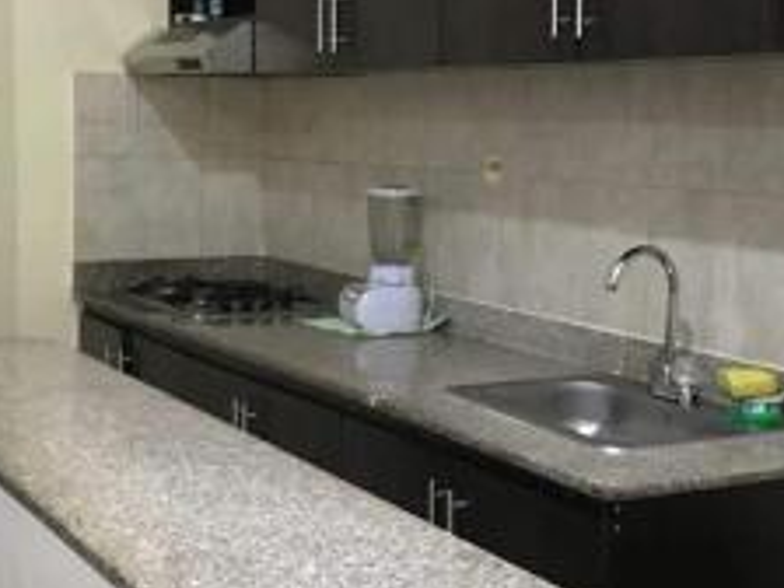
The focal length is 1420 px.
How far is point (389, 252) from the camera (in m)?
3.718
